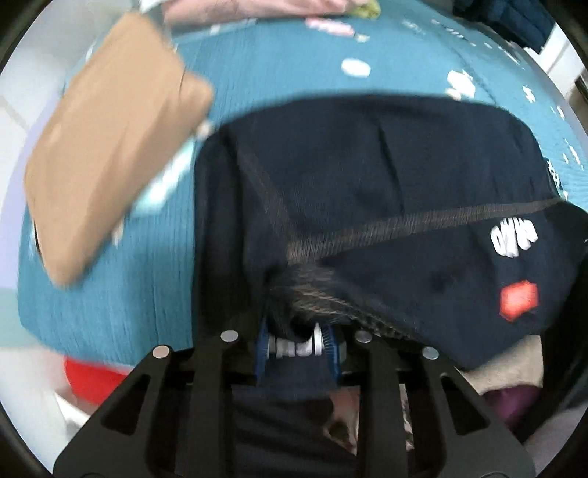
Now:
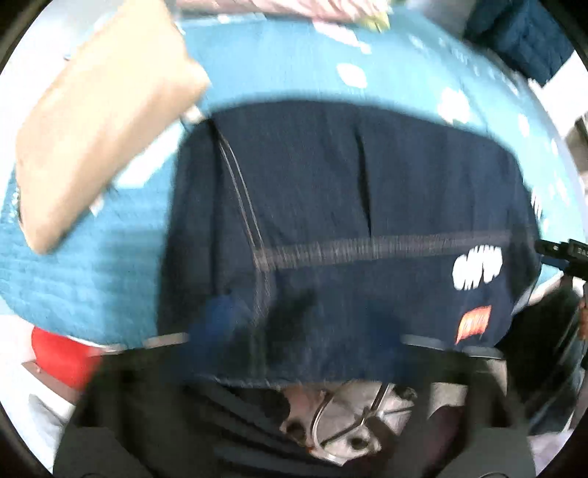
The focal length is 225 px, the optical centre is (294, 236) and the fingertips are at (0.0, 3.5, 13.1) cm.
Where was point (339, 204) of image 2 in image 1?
[366, 189]
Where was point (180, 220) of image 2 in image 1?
[208, 234]
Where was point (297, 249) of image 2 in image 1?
[332, 236]
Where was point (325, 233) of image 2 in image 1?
[357, 218]
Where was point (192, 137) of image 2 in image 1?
[206, 151]
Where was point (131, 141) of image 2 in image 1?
[144, 165]
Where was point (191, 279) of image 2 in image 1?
[223, 289]
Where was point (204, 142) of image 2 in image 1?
[220, 153]
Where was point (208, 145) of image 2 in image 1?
[224, 155]
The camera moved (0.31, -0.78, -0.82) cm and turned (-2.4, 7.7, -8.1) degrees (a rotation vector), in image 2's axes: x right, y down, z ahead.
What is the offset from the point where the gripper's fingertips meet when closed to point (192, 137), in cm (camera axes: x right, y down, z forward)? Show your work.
Same point in image 1: (206, 151)
Lens distortion: too large to triangulate
Depth ≈ 17.3 cm
Right of the camera ≈ -9.2 cm
Down from the camera ≈ -8.9 cm
From the fingertips = (right, down, depth) - fingertips = (-9.2, -8.9, 17.3) - (0.0, 3.5, 13.1) = (-9.2, -12.4, 4.2) cm
Between the fingers? no
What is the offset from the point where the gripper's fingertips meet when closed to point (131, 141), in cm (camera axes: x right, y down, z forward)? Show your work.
Same point in image 1: (144, 165)
Lens distortion: too large to triangulate
Depth ≈ 14.7 cm
Right of the camera ≈ -14.4 cm
Down from the camera ≈ -8.4 cm
From the fingertips = (right, down, depth) - fingertips = (-14.4, -8.4, 14.7) - (0.0, 3.5, 13.1) = (-14.4, -11.9, 1.6) cm
Between the fingers? no
